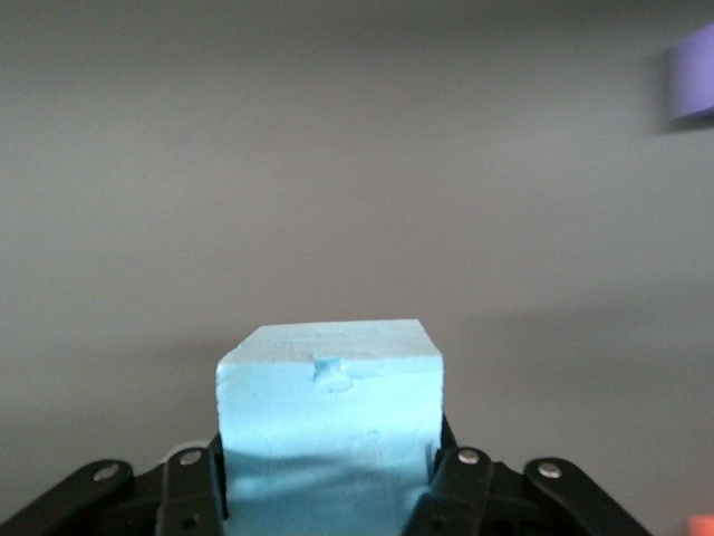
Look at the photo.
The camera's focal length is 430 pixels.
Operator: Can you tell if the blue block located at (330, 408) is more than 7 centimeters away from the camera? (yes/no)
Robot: Yes
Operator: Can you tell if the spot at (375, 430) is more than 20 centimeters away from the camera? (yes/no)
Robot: No
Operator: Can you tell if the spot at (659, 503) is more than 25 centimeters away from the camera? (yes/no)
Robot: Yes
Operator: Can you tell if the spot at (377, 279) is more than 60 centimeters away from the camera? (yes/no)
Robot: No
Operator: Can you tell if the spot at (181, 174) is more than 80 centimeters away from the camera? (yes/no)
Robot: No
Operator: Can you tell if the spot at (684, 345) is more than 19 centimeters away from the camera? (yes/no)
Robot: Yes
